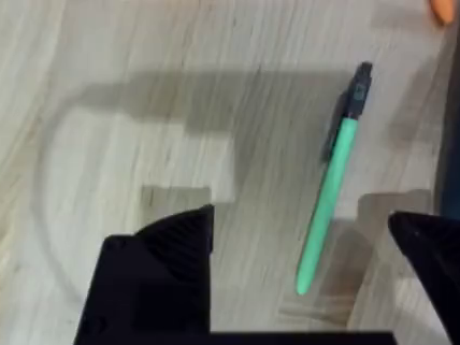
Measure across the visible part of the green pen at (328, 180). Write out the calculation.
Actual size ≈ 14.7 cm
Edges: (296, 292), (363, 63)
Size in pixels = √((363 − 296)² + (292 − 63)²) = 239 px
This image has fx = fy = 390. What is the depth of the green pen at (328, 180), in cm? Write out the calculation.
Distance from the camera = focal length × actual size / size in pixels = 390 × 14.7 / 239 = 24.0 cm
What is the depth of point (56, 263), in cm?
26.2
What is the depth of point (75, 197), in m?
0.256
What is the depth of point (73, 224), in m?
0.259
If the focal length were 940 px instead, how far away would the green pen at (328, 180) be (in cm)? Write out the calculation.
Distance from the camera = focal length × actual size / size in pixels = 940 × 14.7 / 239 = 57.8 cm
